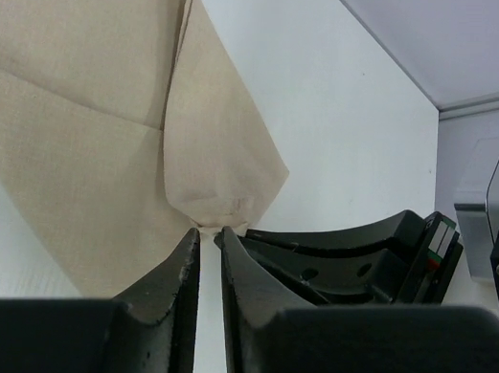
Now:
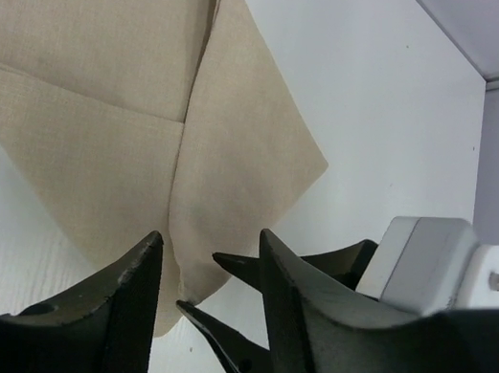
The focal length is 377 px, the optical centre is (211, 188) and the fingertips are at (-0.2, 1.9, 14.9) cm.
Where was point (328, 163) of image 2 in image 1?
[289, 170]
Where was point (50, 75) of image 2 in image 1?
[21, 73]
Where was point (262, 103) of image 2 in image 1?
[234, 110]
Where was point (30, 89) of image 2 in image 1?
[0, 81]
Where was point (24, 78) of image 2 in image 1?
out of view
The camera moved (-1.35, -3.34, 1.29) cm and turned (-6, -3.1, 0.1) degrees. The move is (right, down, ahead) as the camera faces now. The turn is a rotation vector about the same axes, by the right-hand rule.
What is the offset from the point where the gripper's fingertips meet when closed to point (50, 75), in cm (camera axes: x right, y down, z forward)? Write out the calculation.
Same point in image 1: (21, 73)
Lens distortion: small
Without the rotation = (21, 73) rotated by (6, 3.1, -0.1) degrees = (39, 32)
Shift in y = 32 - 75 = -43 px
Pixels from centre = 32 - 188 = -156 px
Depth = (focal length × move down - pixels from centre × move ahead) / shift = (377 × (-3.34) - (-156) × 1.29) / (-43) = (-1259.18 - (-201.24)) / (-43) = -1057.94 / (-43) = 24.6 cm
Right of the camera ≈ -10.7 cm
Down from the camera ≈ -7.5 cm
From the fingertips = (right, down, depth) - fingertips = (-10.7, -7.5, 24.6) - (-0.2, 1.9, 14.9) = (-10.5, -9.4, 9.7) cm
Between the fingers? no
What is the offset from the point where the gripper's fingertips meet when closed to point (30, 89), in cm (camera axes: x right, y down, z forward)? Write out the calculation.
Same point in image 1: (0, 81)
Lens distortion: small
Without the rotation = (0, 81) rotated by (6, 3.1, -0.1) degrees = (19, 41)
Shift in y = 41 - 89 = -48 px
Pixels from centre = 41 - 188 = -147 px
Depth = (focal length × move down - pixels from centre × move ahead) / shift = (377 × (-3.34) - (-147) × 1.29) / (-48) = (-1259.18 - (-189.63)) / (-48) = -1069.55 / (-48) = 22.3 cm
Right of the camera = (x - centre x) × depth / focal length = (30 - 211) × 22.3 / 377 = -10.7 cm
Down from the camera = (y - centre y) × depth / focal length = (89 - 188) × 22.3 / 377 = -5.9 cm
From the fingertips = (right, down, depth) - fingertips = (-10.7, -5.9, 22.3) - (-0.2, 1.9, 14.9) = (-10.5, -7.8, 7.4) cm
Between the fingers? no
